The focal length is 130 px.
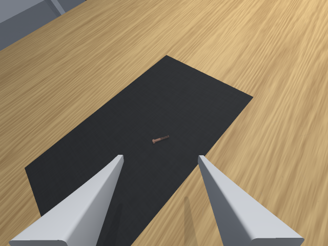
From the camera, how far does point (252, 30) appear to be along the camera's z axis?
1.015 ft

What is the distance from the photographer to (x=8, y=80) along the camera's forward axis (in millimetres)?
363

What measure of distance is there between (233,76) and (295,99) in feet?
0.342

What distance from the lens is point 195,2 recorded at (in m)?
0.420

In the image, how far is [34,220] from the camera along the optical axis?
0.597 ft

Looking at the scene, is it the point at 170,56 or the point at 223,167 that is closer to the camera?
the point at 223,167

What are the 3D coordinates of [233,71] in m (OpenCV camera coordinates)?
(0.141, -0.106, 0.258)

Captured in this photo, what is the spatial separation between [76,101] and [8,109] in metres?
0.179

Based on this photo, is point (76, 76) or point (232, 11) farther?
point (232, 11)

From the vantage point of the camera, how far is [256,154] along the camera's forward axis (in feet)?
0.590

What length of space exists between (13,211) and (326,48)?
2.044ft

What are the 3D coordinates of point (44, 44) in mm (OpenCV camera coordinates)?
(-415, -276, 439)

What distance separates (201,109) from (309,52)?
25.2 cm

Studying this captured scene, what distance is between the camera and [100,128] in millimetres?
238

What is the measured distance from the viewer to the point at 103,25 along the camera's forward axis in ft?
1.435

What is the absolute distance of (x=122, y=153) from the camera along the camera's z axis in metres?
0.208

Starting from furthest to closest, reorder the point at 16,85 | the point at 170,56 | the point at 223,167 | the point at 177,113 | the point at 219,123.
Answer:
the point at 16,85 → the point at 170,56 → the point at 177,113 → the point at 219,123 → the point at 223,167

